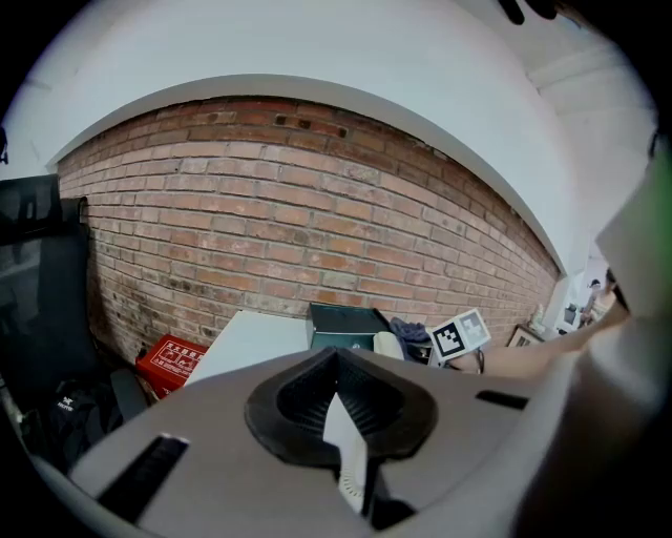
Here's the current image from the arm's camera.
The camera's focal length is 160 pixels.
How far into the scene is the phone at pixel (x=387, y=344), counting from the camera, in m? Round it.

0.35 m

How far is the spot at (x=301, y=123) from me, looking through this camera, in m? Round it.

0.38 m

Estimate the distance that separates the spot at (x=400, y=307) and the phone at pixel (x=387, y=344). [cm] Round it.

27 cm

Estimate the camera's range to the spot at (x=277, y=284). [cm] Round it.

49 cm

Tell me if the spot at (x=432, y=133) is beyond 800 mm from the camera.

nope

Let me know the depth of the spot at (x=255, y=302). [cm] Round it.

50 cm

